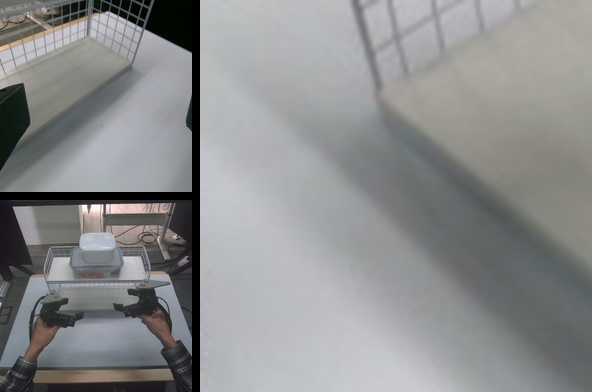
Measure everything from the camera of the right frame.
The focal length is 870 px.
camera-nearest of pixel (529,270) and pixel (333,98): Pixel (529,270)
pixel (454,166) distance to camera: 396 mm
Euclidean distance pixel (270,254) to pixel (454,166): 90 mm
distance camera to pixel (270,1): 546 mm
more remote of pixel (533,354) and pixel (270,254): Pixel (270,254)
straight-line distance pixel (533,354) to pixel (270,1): 308 mm
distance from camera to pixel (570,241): 347 mm
